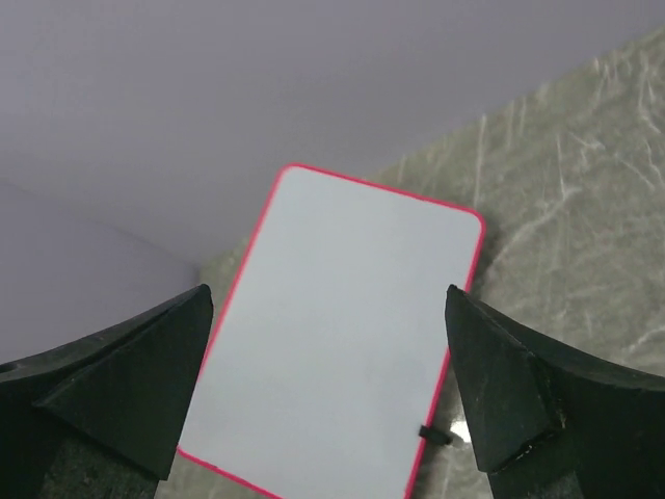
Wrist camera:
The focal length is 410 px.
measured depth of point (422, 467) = 49.2 centimetres
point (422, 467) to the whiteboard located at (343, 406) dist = 11.9 centimetres
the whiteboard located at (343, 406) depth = 50.4 centimetres
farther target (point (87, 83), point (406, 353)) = point (87, 83)
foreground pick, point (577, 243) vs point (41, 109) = point (577, 243)
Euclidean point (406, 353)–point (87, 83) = 61.3 centimetres
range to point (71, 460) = 7.5 centimetres
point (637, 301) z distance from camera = 41.8 centimetres
